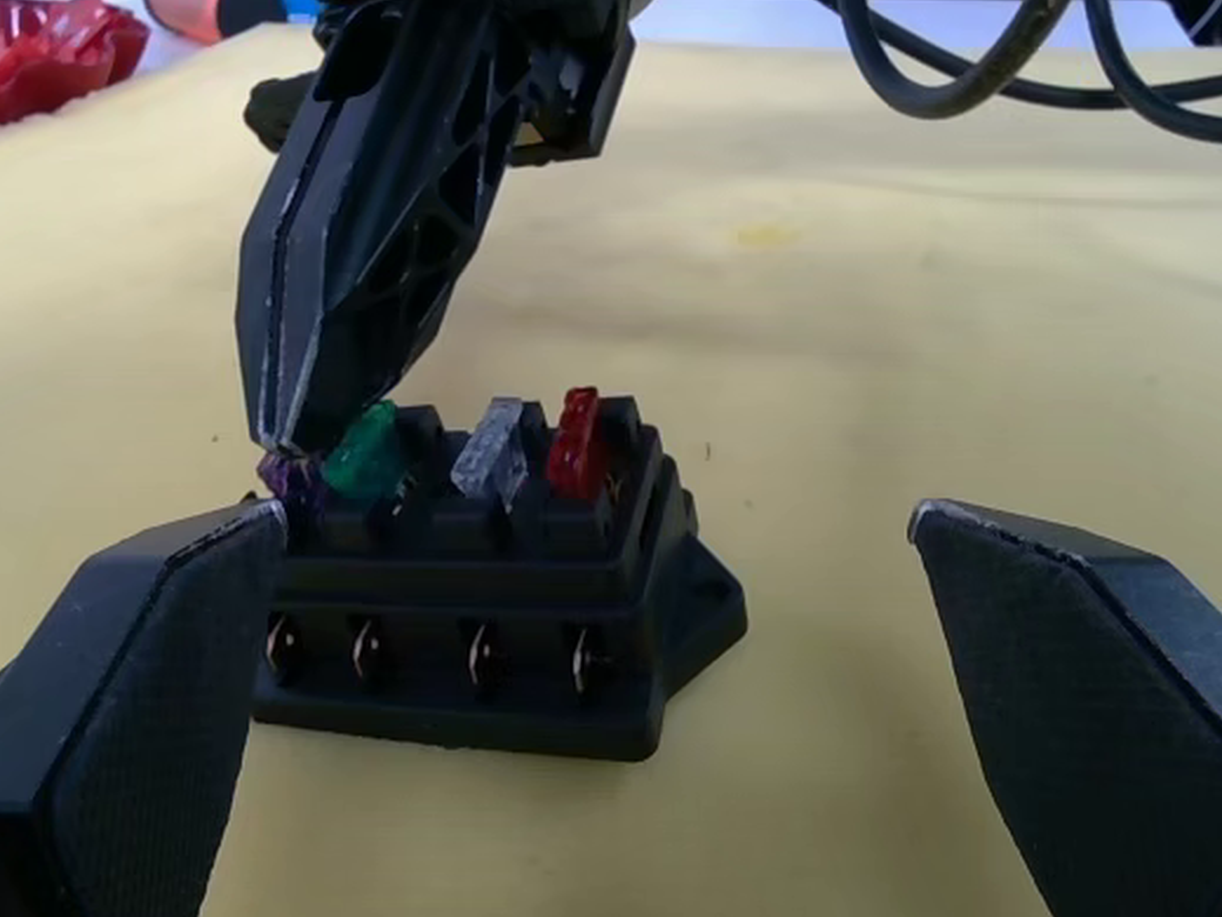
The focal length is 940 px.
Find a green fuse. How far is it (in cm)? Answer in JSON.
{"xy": [367, 466], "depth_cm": 13.6}
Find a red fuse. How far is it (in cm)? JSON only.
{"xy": [576, 454], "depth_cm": 12.9}
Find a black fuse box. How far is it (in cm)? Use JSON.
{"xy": [442, 619], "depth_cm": 13.4}
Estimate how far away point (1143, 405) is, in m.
0.188
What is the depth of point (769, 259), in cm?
26.1
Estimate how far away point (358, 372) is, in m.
0.139
